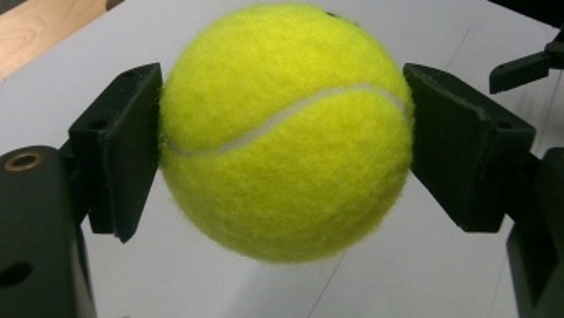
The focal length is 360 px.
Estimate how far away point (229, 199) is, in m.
0.065
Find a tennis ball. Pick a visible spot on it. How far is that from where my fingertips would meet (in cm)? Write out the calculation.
Where the fingertips would meet: at (273, 103), depth ≈ 10.8 cm
Tennis ball: at (288, 108), depth ≈ 6.1 cm
Forward = object depth − fingertip depth = 6.1 − 10.8 = -4.7 cm
Right of the fingertips ≈ 0.0 cm
Down from the fingertips ≈ 0.3 cm
Distance = √(forward² + right² + down²) = √((-4.7)² + 0.0² + 0.3²) = 4.7 cm
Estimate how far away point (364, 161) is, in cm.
6.4
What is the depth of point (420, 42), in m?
0.365
